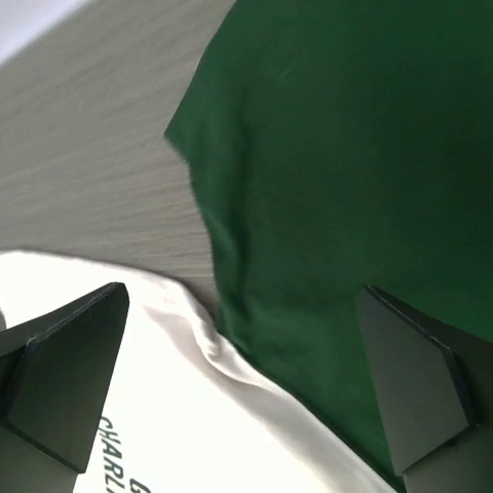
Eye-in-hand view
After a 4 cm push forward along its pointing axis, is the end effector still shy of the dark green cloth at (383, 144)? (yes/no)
yes
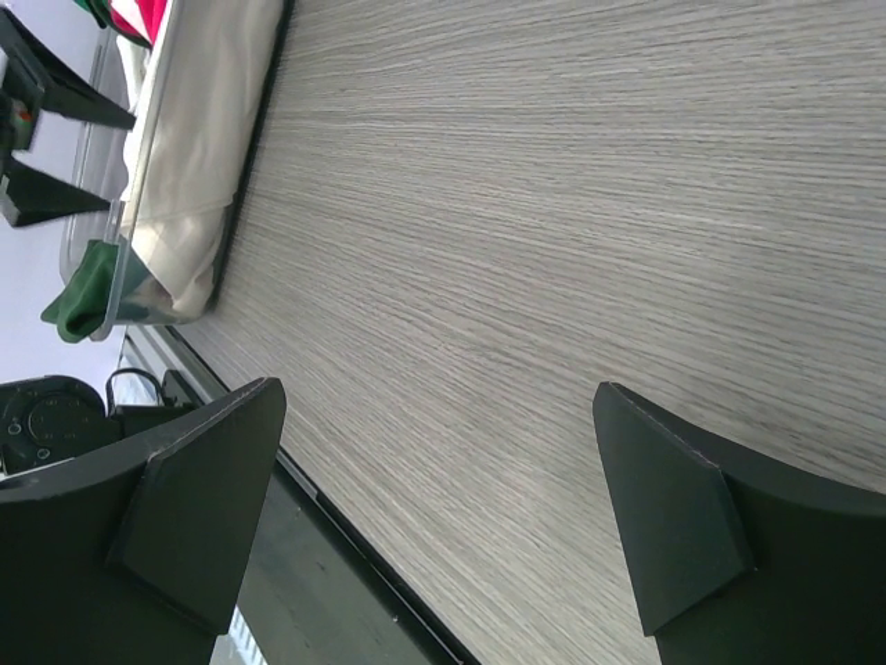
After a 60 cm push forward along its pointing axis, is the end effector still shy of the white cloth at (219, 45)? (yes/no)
no
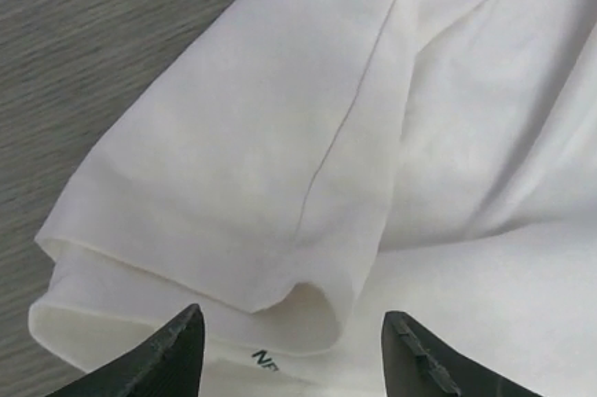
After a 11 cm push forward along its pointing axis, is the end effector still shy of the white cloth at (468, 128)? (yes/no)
no
